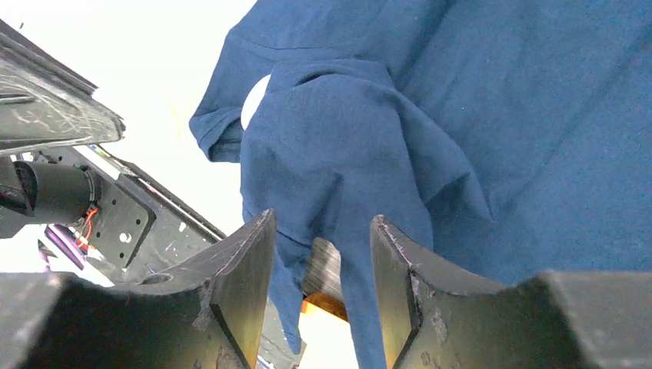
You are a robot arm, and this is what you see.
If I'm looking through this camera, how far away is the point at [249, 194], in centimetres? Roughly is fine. about 20 cm
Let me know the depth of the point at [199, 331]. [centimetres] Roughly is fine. about 6 cm
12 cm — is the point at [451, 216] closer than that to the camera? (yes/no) no
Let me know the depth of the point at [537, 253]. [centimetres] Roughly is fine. about 23 cm
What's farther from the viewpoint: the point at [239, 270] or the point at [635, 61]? the point at [635, 61]
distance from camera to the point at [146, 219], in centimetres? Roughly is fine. about 34 cm
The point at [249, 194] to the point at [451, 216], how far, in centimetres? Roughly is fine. about 15 cm
